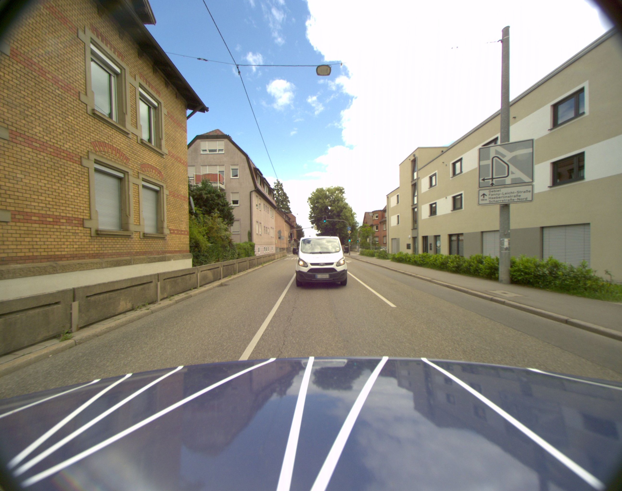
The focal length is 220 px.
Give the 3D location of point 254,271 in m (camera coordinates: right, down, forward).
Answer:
(-3.93, 1.59, 14.85)

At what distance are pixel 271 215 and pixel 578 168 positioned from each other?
28.3 m

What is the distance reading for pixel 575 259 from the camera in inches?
396

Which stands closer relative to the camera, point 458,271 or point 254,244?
point 458,271

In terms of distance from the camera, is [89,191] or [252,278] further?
[252,278]

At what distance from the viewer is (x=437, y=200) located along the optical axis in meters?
20.9

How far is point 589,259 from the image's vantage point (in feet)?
31.3

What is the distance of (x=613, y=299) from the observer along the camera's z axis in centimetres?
548

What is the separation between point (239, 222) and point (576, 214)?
23076 mm

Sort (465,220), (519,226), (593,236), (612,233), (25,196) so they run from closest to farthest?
(25,196), (612,233), (593,236), (519,226), (465,220)

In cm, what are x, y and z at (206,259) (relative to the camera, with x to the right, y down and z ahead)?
(-603, 64, 1242)

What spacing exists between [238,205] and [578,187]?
26.0m

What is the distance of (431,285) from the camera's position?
9.30 metres

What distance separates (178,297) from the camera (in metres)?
6.98

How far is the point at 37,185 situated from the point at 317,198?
179 feet

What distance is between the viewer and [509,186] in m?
7.51

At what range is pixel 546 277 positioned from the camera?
6.64m

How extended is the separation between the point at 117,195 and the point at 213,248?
6.61 meters

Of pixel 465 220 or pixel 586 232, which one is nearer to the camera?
pixel 586 232

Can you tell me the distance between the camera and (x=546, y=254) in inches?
445

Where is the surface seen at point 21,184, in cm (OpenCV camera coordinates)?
(-608, -134, 456)

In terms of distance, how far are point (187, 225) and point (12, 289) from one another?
6.48 m

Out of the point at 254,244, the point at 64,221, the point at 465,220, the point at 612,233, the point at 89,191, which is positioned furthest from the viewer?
the point at 254,244
